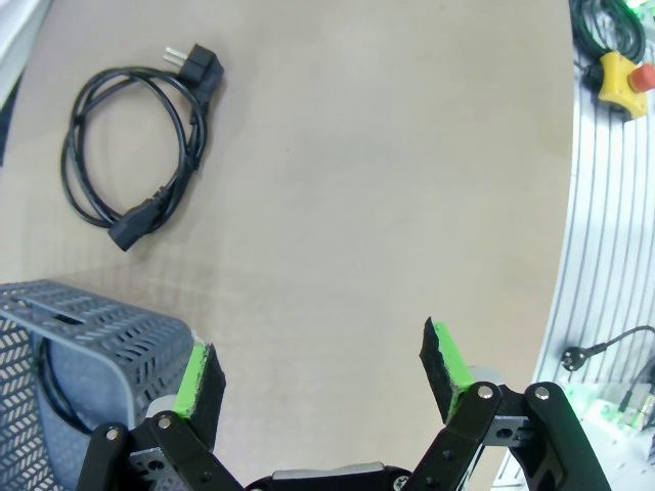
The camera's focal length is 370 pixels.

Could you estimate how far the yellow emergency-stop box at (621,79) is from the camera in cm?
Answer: 35.8
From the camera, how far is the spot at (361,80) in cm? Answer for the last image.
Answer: 28.6
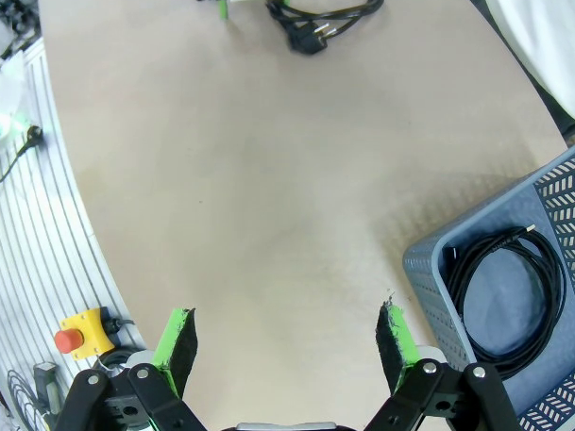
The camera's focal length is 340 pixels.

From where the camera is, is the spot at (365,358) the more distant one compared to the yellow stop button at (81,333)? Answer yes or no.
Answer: no
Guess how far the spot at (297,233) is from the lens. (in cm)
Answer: 36.1
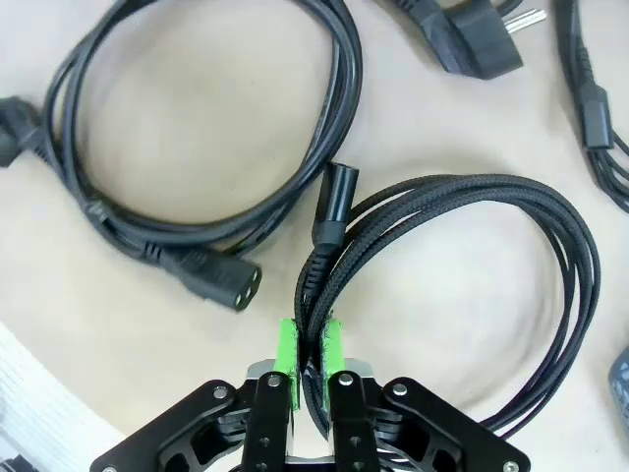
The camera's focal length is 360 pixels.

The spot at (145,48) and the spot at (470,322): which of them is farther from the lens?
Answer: spot at (470,322)
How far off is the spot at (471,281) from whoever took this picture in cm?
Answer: 17.9
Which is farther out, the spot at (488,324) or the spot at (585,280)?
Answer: spot at (488,324)
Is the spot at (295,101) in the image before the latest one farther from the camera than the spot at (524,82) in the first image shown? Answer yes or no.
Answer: yes
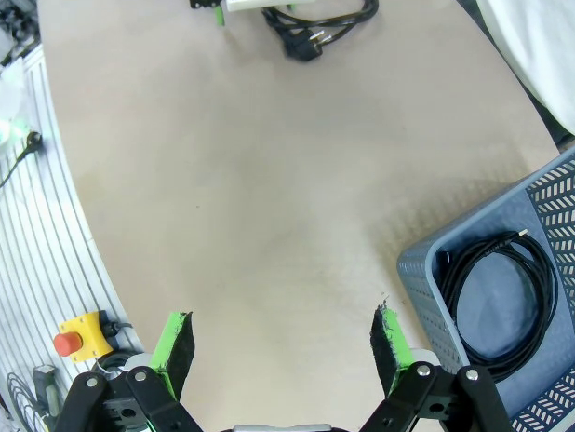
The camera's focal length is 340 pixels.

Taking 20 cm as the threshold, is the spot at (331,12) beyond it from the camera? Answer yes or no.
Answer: yes
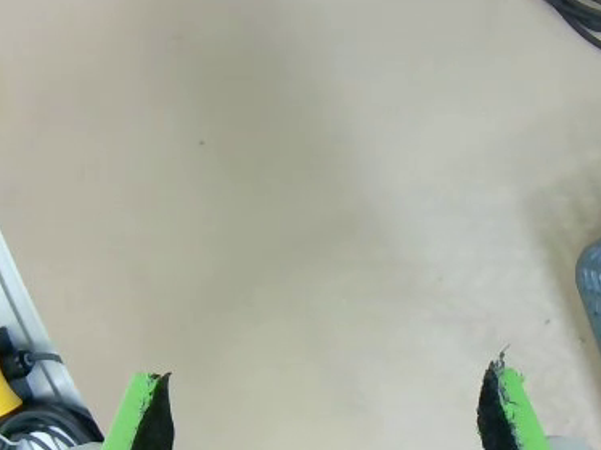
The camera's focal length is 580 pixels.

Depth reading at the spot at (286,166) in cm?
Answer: 32.3
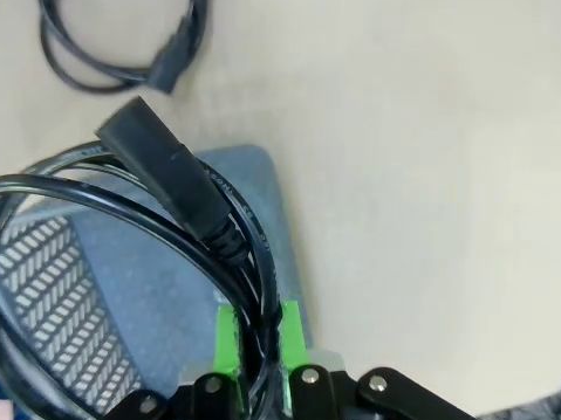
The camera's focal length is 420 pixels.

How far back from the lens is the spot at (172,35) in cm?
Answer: 29.1
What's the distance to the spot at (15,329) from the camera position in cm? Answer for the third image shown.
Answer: 19.6
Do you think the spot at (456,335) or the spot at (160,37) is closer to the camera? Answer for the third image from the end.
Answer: spot at (456,335)
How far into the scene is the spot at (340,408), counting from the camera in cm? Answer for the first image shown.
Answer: 30.6
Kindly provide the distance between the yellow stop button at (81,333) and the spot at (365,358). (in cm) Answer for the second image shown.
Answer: 43.4
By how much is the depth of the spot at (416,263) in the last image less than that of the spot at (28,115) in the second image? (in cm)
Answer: 18.0
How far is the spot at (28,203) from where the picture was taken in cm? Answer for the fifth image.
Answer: 33.5
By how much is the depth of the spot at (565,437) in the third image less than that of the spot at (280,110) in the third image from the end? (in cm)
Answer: 15.1
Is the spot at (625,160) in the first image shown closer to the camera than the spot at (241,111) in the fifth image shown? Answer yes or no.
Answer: no
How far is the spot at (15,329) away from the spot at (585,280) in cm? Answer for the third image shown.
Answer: 37.2
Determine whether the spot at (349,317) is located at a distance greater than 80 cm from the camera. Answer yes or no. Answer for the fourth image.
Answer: no
